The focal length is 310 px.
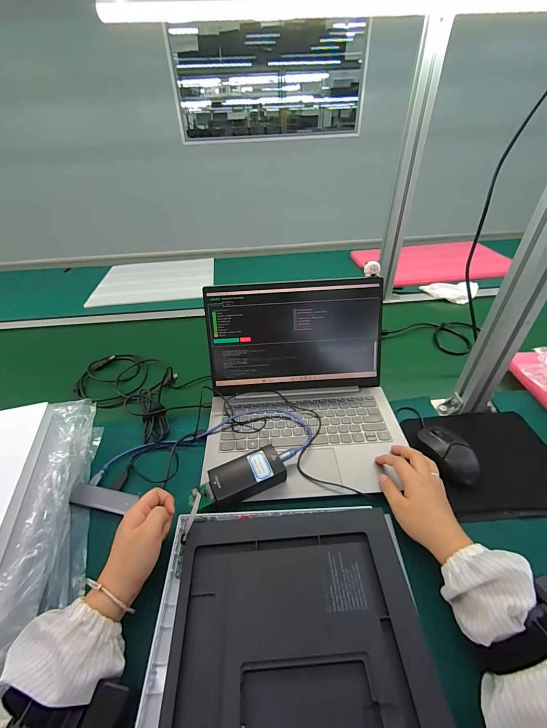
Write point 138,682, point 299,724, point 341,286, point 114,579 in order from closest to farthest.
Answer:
point 299,724 < point 138,682 < point 114,579 < point 341,286

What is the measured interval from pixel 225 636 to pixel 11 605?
220 mm

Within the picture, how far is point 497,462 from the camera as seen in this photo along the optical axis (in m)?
0.492

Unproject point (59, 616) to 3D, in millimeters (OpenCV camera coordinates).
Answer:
(-212, 250, 312)

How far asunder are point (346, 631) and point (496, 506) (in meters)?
0.279

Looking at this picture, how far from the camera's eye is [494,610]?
293mm

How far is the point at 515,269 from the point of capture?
42.2 centimetres

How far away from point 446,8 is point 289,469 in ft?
2.764

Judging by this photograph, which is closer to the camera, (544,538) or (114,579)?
(114,579)

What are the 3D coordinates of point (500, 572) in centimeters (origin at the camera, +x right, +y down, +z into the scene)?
(22.1, 20.3, 30.6)

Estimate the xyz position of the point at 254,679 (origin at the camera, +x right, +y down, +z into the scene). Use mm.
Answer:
(-18, 292, 290)

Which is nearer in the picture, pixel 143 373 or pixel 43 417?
pixel 43 417

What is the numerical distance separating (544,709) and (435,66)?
927 mm

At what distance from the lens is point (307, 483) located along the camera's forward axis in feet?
1.508

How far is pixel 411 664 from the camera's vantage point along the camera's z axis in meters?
0.291

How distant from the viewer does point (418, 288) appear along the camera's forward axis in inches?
38.45

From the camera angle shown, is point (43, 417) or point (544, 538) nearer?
point (544, 538)

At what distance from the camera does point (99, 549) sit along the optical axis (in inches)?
16.75

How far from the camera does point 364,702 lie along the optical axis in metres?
0.275

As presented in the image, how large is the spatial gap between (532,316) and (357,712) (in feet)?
1.621

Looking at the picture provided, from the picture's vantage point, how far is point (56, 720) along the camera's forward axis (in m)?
0.271

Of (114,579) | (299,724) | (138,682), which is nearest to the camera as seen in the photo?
(299,724)

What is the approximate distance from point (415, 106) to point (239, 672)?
0.950 m
